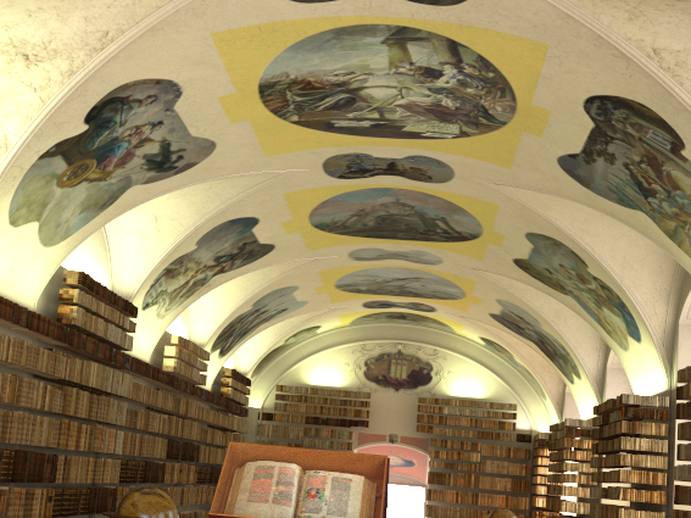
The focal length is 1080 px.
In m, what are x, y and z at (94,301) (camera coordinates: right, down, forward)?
(-4.45, 0.75, 18.87)

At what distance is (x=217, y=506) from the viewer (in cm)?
783

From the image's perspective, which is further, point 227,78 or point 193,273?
point 193,273

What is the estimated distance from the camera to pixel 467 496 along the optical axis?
37201mm

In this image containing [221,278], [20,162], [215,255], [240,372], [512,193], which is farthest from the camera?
[240,372]

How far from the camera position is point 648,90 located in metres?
13.4

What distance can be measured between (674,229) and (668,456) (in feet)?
20.1

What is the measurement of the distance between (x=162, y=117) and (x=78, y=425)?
19.2 feet

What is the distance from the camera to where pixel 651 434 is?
2069cm

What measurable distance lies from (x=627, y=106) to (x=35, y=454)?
32.5 feet

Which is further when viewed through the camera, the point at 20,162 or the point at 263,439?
the point at 263,439

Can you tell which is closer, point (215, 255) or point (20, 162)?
point (20, 162)

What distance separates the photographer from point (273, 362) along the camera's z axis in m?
39.3

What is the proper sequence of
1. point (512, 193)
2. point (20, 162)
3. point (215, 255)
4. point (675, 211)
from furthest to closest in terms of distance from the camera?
point (215, 255)
point (512, 193)
point (675, 211)
point (20, 162)

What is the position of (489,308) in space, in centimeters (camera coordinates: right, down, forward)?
(417, 147, 3188)

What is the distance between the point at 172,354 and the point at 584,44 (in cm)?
1512

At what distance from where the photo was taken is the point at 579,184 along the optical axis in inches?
703

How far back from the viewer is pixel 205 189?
2050 cm

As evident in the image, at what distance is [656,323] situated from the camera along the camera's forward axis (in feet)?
69.7

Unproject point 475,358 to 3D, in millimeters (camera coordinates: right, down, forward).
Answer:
(4633, 3581, 38937)

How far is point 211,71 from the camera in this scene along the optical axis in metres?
14.9

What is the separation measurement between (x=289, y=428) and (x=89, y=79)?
2566cm

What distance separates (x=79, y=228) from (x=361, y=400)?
22.6 m
